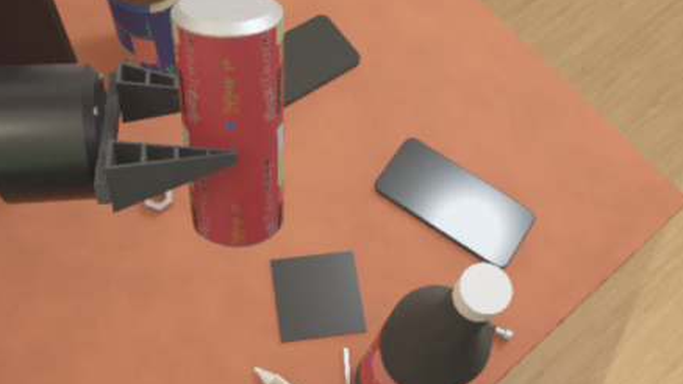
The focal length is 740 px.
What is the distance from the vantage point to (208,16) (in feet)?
1.136

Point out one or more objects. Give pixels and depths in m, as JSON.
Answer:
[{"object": "can", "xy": [233, 110], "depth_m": 0.363}, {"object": "bottle", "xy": [432, 345], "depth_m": 0.479}, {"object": "tile", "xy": [318, 295], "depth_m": 0.713}]

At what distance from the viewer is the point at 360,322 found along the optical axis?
707 millimetres

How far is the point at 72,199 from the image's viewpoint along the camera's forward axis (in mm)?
377

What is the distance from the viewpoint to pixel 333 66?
81.8 centimetres

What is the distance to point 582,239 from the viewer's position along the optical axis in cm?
77.2

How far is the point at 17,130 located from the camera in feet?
1.141

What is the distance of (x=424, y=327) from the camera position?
481mm

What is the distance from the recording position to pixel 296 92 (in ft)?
2.623
